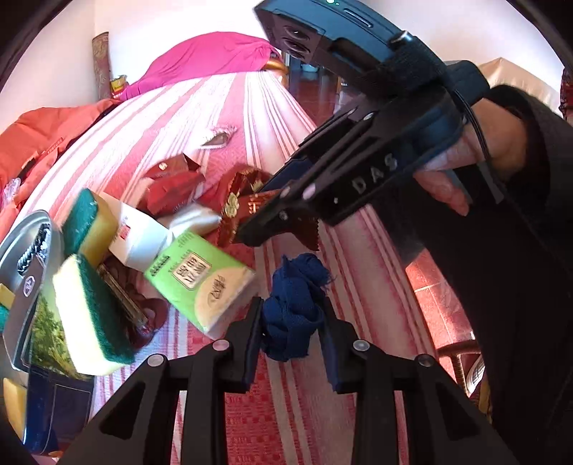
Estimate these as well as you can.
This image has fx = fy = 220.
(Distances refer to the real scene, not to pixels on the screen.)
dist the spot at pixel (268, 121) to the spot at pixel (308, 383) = 40.7 cm
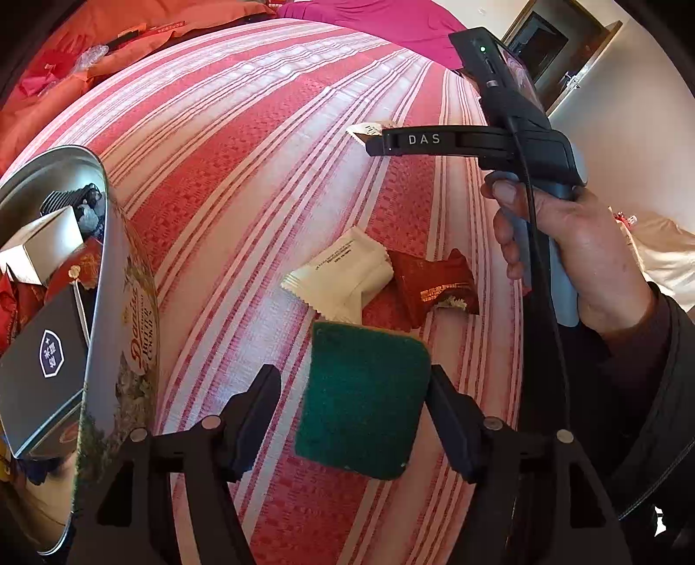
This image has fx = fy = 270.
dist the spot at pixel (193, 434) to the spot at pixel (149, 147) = 28.8 cm
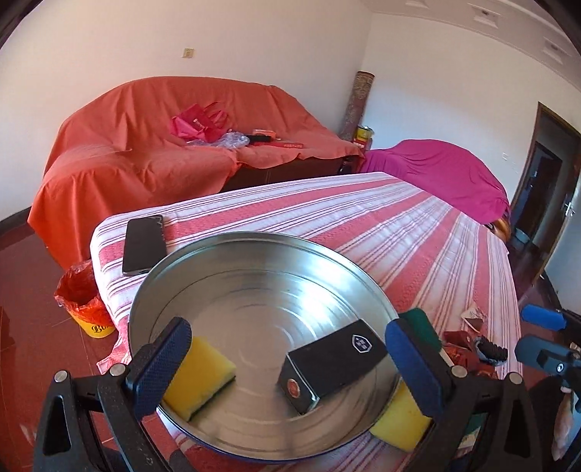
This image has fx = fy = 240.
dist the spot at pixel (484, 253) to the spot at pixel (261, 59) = 225.0 cm
